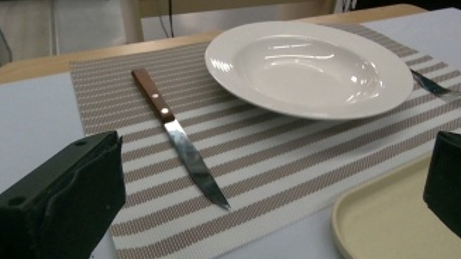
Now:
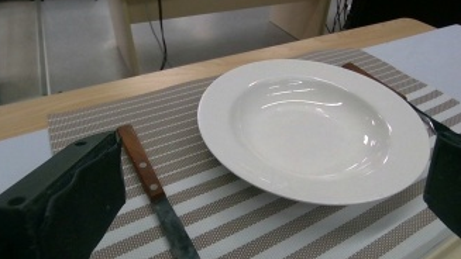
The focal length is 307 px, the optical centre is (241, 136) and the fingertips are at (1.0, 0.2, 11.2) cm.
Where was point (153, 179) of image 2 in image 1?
[165, 106]
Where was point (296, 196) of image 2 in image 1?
[291, 111]
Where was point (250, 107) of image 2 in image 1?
[252, 58]
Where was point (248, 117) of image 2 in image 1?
[251, 65]
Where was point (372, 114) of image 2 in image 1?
[362, 62]
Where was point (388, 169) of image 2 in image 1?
[374, 100]
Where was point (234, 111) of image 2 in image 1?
[238, 58]
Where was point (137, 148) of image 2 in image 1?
[150, 85]
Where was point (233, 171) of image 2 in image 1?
[238, 95]
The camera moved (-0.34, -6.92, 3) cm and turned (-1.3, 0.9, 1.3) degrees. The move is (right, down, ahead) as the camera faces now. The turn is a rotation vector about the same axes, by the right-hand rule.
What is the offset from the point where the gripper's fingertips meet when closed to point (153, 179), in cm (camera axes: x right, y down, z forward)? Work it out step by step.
Same point in image 1: (165, 106)
Lens distortion: small
With the camera's turn undone = (165, 106) rotated by (1.3, -0.9, -1.3) degrees = (159, 101)
Shift in y = 101 - 179 = -78 px
Pixels from centre = 101 - 136 = -35 px
Depth = (focal length * move down - pixels from centre * move ahead) / shift = (307 * (-6.92) - (-35) * 3) / (-78) = (-2124.44 - (-105)) / (-78) = -2019.44 / (-78) = 25.9 cm
Right of the camera = (x - centre x) * depth / focal length = (153 - 241) * 25.9 / 307 = -7.4 cm
Down from the camera = (y - centre y) * depth / focal length = (179 - 136) * 25.9 / 307 = 3.6 cm
Offset = (right, down, depth) - fingertips = (-7.4, 3.6, 25.9) - (1.0, 0.2, 11.2) = (-8.4, 3.4, 14.7) cm
Between the fingers? no
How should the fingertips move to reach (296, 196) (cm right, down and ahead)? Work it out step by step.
Same point in image 1: (291, 111)
Lens distortion: small
With the camera's turn undone = (291, 111) rotated by (1.3, -0.9, -1.3) degrees = (286, 103)
Shift in y = 103 - 196 = -93 px
Pixels from centre = 103 - 136 = -33 px
Depth = (focal length * move down - pixels from centre * move ahead) / shift = (307 * (-6.92) - (-33) * 3) / (-93) = (-2124.44 - (-99)) / (-93) = -2025.44 / (-93) = 21.8 cm
Right of the camera = (x - centre x) * depth / focal length = (296 - 241) * 21.8 / 307 = 3.9 cm
Down from the camera = (y - centre y) * depth / focal length = (196 - 136) * 21.8 / 307 = 4.3 cm
Offset = (right, down, depth) - fingertips = (3.9, 4.3, 21.8) - (1.0, 0.2, 11.2) = (2.9, 4.1, 10.6) cm
Between the fingers? no
